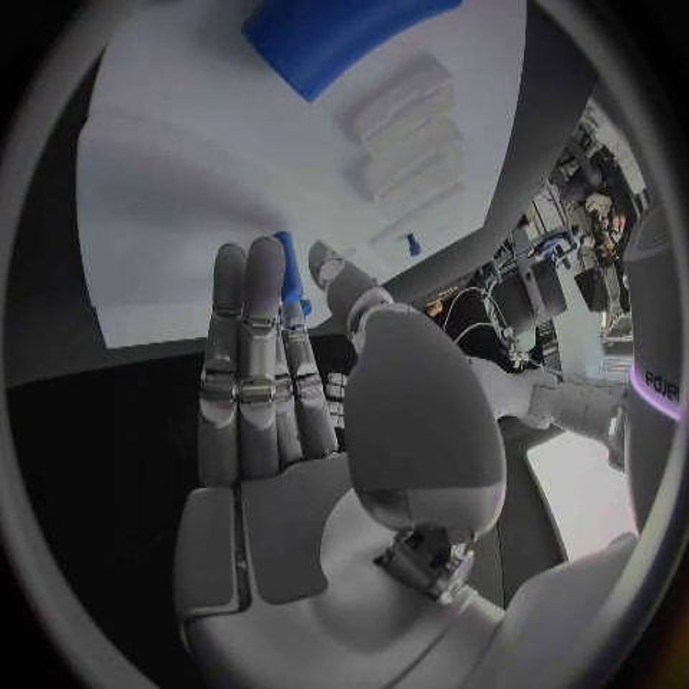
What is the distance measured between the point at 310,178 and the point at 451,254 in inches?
14.17

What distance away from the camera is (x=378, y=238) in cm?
19.2

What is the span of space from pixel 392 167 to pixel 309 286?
0.503 feet

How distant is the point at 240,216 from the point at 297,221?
1.64 inches

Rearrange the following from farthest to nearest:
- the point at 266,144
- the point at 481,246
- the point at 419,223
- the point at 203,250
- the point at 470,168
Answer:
the point at 481,246 → the point at 419,223 → the point at 470,168 → the point at 203,250 → the point at 266,144

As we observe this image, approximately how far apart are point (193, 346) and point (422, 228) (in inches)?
13.43

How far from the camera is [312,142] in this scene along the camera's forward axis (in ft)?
0.25

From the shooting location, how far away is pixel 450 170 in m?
0.12

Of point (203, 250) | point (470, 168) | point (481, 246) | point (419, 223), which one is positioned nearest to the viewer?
point (203, 250)

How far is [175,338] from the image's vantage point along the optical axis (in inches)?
7.63

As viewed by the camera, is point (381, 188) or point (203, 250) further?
point (381, 188)

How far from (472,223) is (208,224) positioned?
0.32m

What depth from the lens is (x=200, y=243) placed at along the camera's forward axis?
3.70 inches

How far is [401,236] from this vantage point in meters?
0.20

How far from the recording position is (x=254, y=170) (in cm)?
7.4

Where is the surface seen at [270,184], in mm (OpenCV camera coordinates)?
(-37, -69, 86)

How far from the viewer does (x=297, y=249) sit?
0.15m

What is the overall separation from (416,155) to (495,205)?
214 millimetres

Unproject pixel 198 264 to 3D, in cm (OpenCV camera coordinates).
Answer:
(-9.8, -4.4, 10.9)

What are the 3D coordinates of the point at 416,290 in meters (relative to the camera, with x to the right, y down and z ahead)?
(0.232, -0.127, 0.539)

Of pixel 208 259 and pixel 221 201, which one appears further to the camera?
pixel 208 259

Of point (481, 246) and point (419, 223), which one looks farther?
point (481, 246)

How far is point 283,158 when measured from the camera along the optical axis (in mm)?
77
